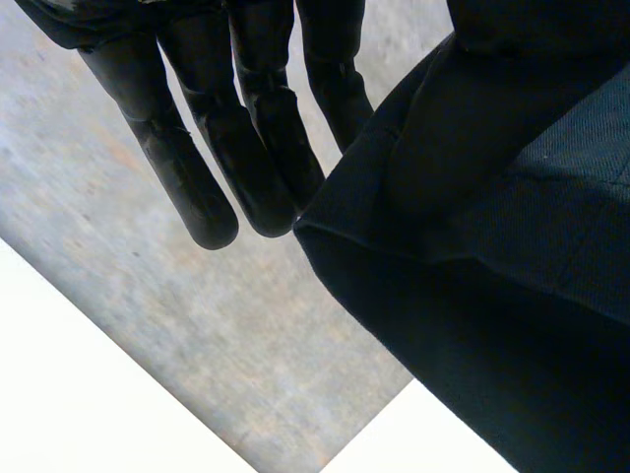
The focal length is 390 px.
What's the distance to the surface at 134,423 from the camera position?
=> The camera is 52.2 centimeters from the surface at 134,423.
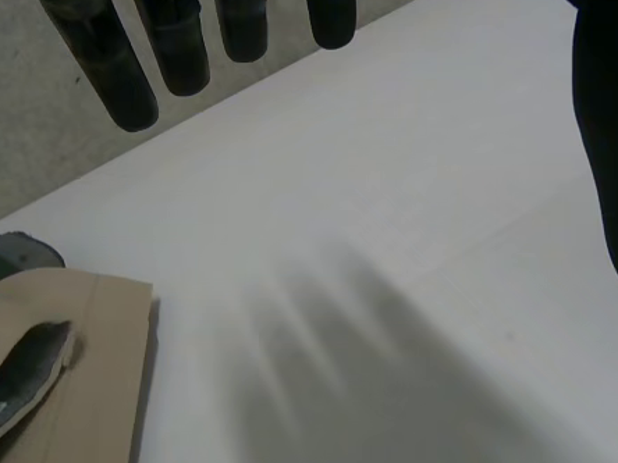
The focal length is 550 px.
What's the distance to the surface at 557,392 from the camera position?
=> The camera is 17.4 centimeters from the surface at 557,392.
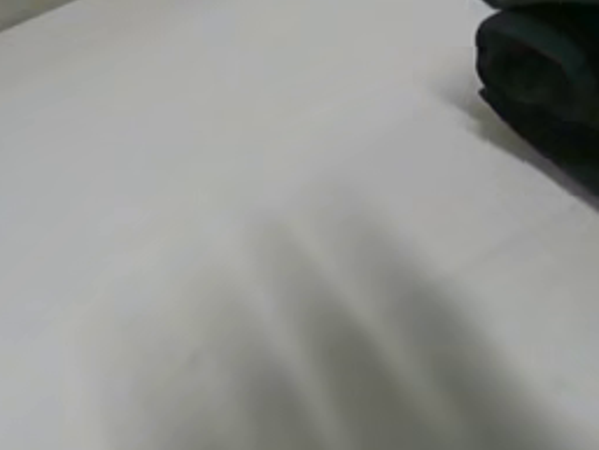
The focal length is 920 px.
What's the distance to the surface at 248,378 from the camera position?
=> The camera is 26.3 centimeters from the surface at 248,378.
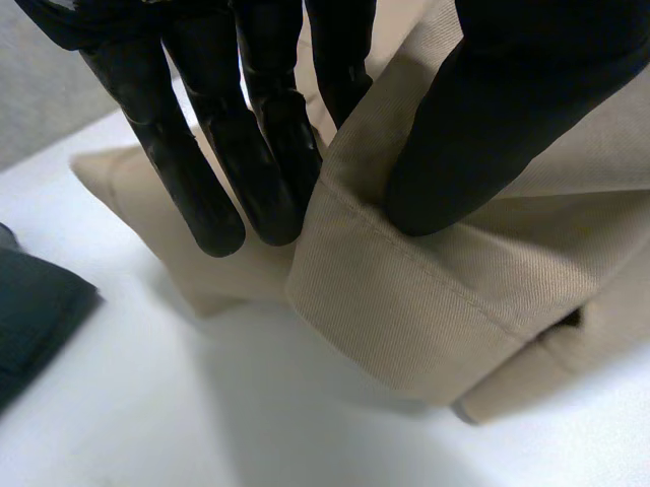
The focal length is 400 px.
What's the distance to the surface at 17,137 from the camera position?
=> The camera is 54.4 centimeters from the surface at 17,137.
